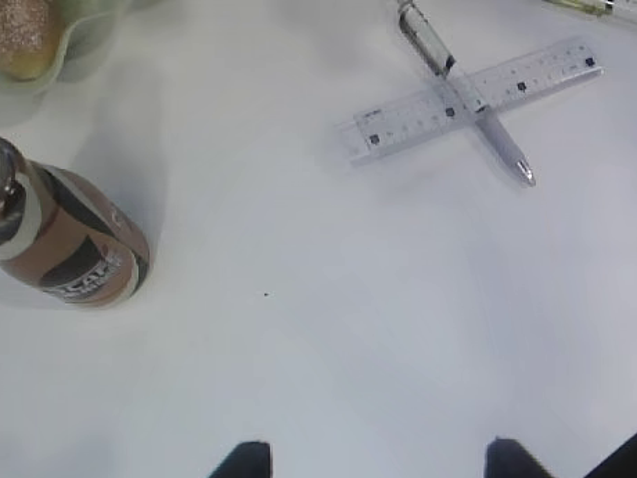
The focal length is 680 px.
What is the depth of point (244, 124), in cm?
41.5
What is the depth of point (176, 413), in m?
0.383
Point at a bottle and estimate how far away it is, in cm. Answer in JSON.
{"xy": [49, 227], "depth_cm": 29.0}
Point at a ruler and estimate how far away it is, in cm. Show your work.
Location: (402, 124)
Endpoints: (343, 145), (592, 52)
Size in pixels = sqrt((592 - 343)^2 + (145 - 52)^2) = 266 px
Physical size: about 16.7 cm
Depth = focal length * physical size / size in pixels = 680 * 16.7 / 266 = 42.7 cm
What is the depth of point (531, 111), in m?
0.421
